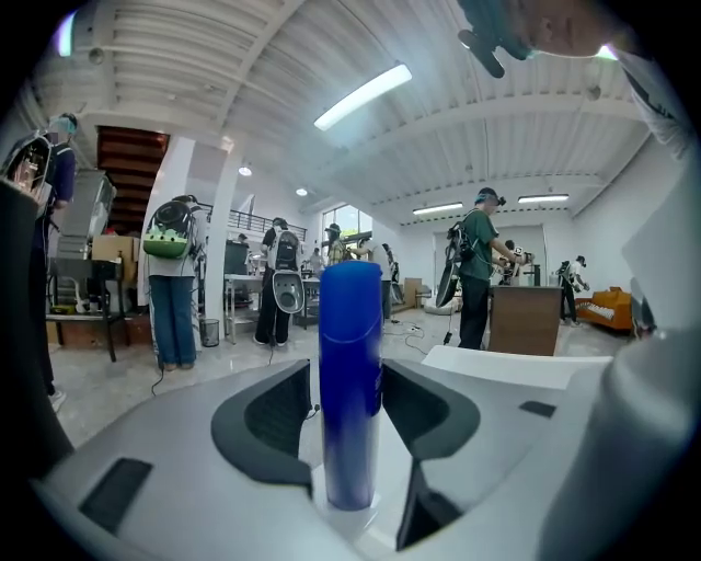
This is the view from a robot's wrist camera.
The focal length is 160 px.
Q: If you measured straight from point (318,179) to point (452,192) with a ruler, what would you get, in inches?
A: Estimated: 115.4 in.
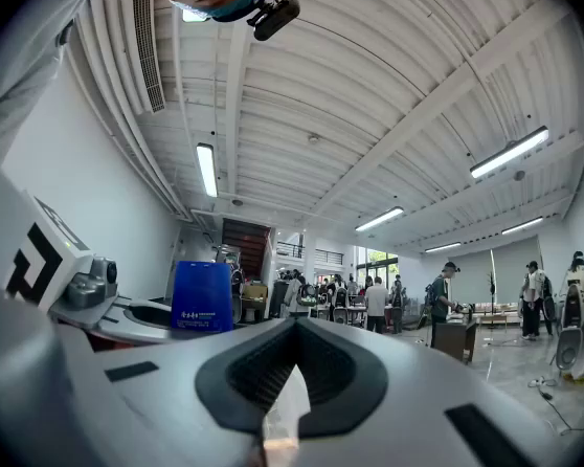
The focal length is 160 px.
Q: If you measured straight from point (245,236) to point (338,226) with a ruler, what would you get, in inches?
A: Estimated: 106.0 in.
